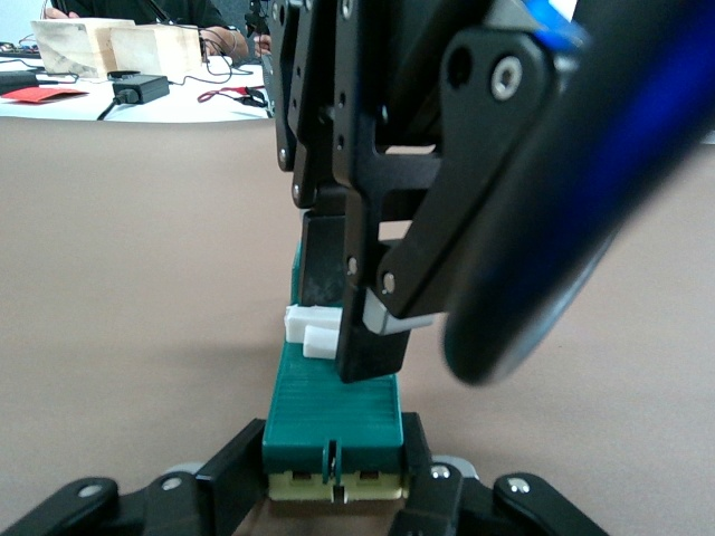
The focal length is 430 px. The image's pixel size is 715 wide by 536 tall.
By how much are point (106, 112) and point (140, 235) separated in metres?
0.415

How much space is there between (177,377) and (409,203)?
0.128 m

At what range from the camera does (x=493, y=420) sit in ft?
0.561

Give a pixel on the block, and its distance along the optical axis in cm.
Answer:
[335, 408], 13.5 cm

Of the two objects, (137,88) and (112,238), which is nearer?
(112,238)

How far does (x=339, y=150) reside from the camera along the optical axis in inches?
4.30

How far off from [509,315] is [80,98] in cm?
81.8

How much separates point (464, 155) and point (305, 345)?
92 millimetres

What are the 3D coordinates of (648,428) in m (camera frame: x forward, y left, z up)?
(0.171, -0.114, -0.062)

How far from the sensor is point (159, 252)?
27.4cm

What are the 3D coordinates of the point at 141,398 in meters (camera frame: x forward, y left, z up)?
(0.174, 0.089, -0.051)

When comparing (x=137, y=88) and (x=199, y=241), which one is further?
(x=137, y=88)

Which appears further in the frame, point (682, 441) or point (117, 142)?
point (117, 142)

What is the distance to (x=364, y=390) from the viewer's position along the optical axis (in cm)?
14.1

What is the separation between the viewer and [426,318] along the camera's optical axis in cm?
11.9

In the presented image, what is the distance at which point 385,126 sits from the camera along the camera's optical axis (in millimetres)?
105

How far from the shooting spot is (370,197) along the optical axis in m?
0.111

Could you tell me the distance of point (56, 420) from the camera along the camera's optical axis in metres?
0.163
